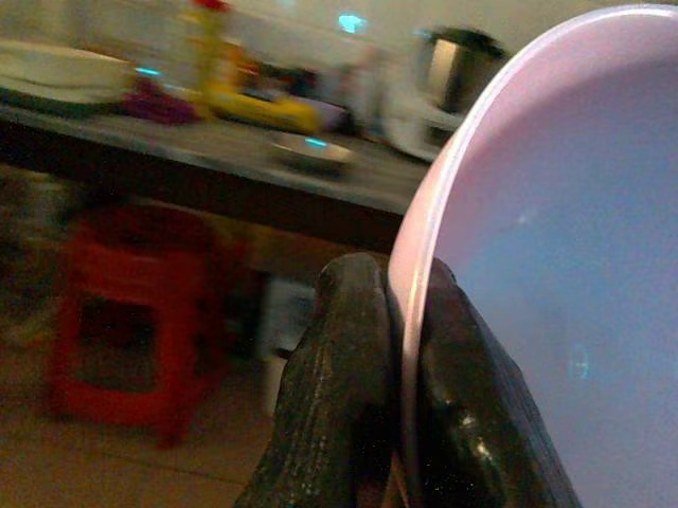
Q1. I want to know how far pixel (33, 439) is from the camera. Use cm. Just the number.
A1. 88.5

Q2. From where the camera is, is pixel (348, 93) the more distant one compared to pixel (110, 476)?
A2. yes

Q3. I need to know: is pixel (25, 465) over 50 cm from the camera?
A3. yes

Q4. depth from camera for pixel (204, 33)
Use cm. Just the number.
A4. 102.8

